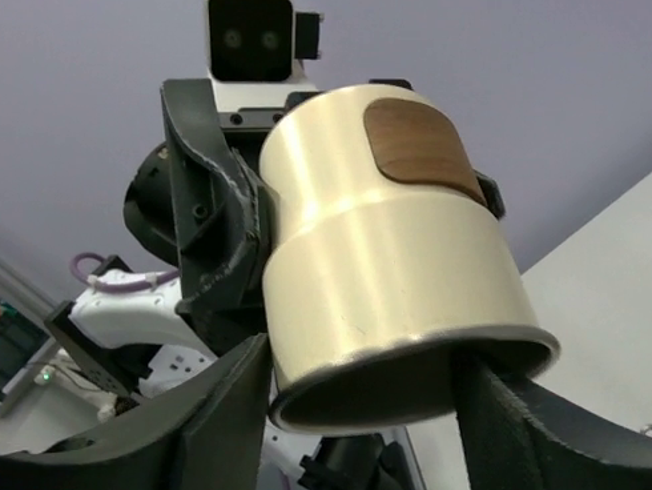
Pixel (145, 16) sits 68 centimeters from the camera.
The camera's distance to pixel (600, 148) comes out to 75 centimeters.
The distance from the camera to pixel (347, 362) is 11 centimeters.
